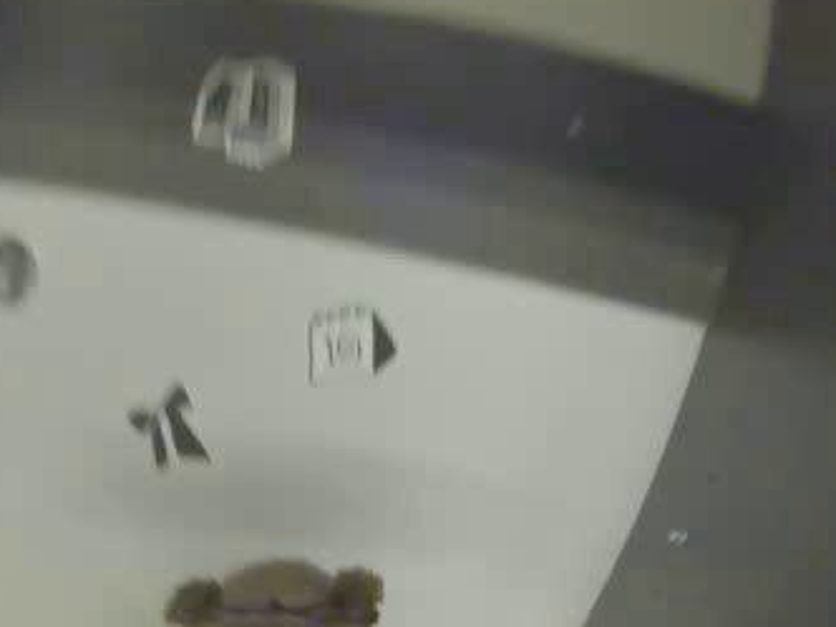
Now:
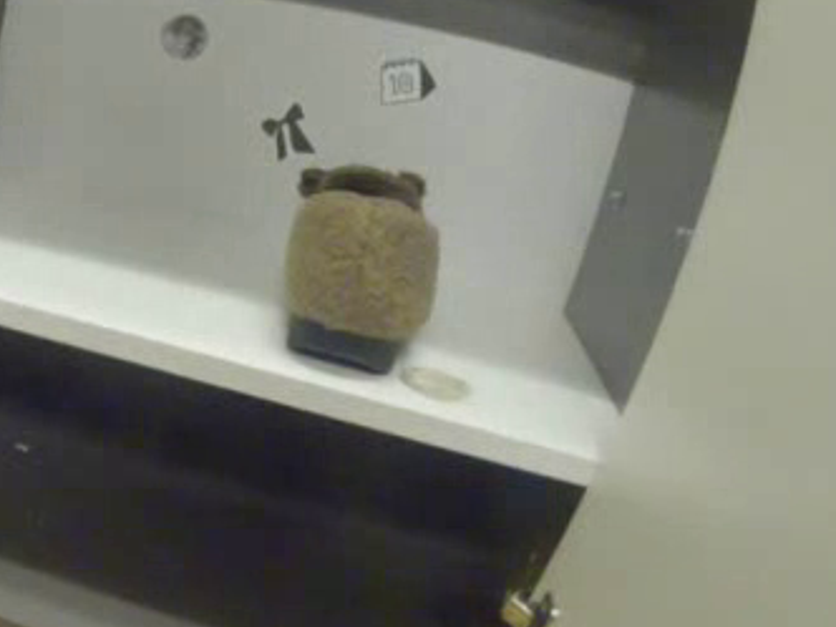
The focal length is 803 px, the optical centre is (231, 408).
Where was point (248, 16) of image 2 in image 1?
[99, 235]
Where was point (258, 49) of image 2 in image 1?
[116, 291]
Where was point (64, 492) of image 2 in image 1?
out of view
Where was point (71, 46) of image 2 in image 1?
out of view
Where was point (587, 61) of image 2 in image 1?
[634, 294]
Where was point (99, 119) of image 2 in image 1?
out of view
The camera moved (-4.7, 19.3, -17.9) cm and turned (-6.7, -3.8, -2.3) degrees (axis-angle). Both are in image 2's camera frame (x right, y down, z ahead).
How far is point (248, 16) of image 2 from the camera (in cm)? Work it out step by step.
Same point in image 1: (99, 235)
Lens distortion: too large to triangulate
Depth ≈ 52.6 cm
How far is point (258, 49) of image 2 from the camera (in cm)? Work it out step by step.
Same point in image 1: (116, 291)
Lens distortion: too large to triangulate
Depth ≈ 53.5 cm
